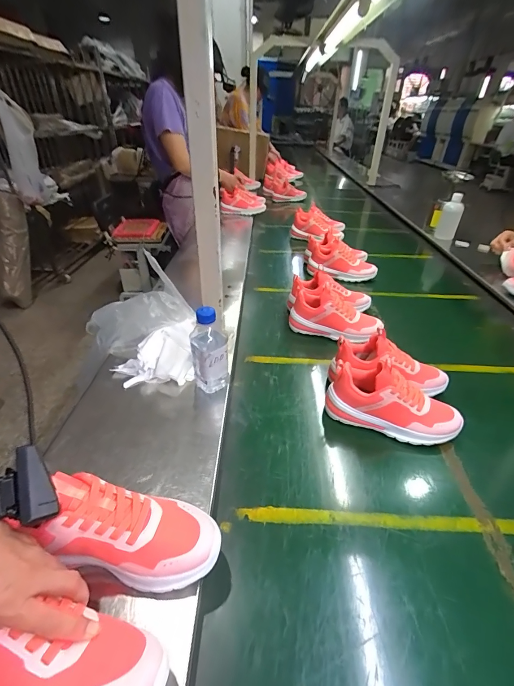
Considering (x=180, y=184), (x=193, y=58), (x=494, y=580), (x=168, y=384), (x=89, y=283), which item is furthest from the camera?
(x=89, y=283)

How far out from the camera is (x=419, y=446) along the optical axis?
55.9 cm

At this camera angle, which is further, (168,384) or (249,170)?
(249,170)

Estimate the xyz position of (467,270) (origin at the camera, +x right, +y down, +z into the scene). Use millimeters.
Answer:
(675, -231, 1060)

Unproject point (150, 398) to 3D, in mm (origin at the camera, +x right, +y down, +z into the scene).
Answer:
(-201, 104, 620)

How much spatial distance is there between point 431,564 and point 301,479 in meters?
0.188

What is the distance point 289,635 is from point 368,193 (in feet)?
7.821

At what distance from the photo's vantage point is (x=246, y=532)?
44.0 cm

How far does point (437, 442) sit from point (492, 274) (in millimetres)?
913

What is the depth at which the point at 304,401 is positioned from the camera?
0.629m

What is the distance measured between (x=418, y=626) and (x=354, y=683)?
0.307 feet

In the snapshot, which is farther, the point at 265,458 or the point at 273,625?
the point at 265,458

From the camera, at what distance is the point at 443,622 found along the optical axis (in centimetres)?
36.6

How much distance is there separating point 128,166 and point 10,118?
62.3 centimetres

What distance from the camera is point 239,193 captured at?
1.551 meters

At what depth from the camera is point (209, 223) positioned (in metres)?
0.571

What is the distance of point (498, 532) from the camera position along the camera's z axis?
0.447 metres

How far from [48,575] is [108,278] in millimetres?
2345

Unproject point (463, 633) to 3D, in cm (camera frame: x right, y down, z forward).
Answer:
(22.2, 31.2, 35.5)

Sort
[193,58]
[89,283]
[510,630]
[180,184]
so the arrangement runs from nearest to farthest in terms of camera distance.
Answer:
[510,630]
[193,58]
[180,184]
[89,283]

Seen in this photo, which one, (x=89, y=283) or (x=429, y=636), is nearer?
(x=429, y=636)

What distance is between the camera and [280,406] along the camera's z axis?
0.623 meters

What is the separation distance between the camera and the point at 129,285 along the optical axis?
2215 millimetres
